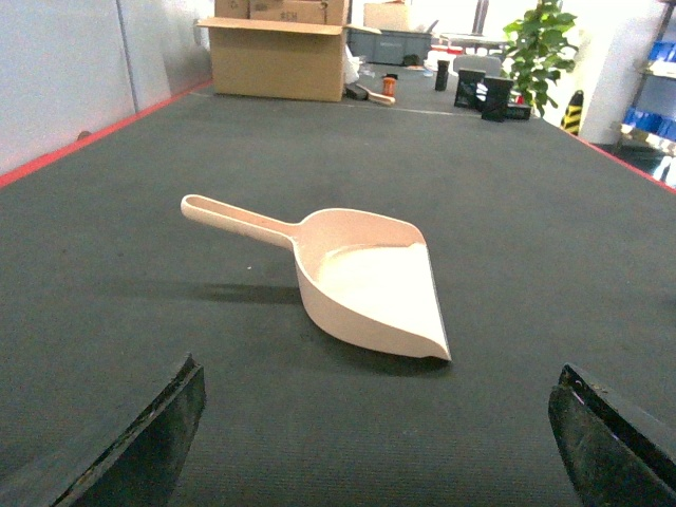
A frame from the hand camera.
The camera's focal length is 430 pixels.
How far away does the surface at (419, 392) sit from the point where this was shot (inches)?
Roughly 14.5 in.
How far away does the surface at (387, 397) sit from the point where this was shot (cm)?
Roughly 36.2 cm.
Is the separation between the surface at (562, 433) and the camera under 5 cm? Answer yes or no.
No.
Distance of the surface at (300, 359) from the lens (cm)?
Roughly 39.6 cm.
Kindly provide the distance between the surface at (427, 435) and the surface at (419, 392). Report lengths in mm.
Roughly 42 mm.
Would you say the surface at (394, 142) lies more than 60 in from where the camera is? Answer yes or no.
No.
